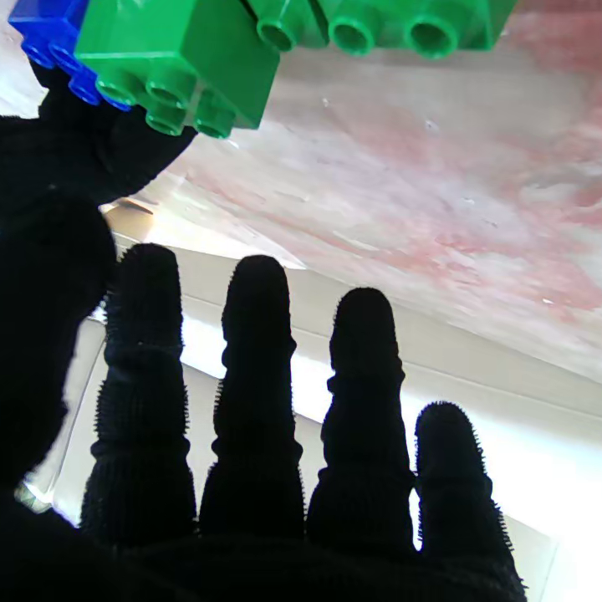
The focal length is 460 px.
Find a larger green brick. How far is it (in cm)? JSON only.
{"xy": [181, 61], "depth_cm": 8.4}
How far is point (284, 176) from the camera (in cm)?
25.6
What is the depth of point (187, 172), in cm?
33.8
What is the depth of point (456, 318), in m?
0.373
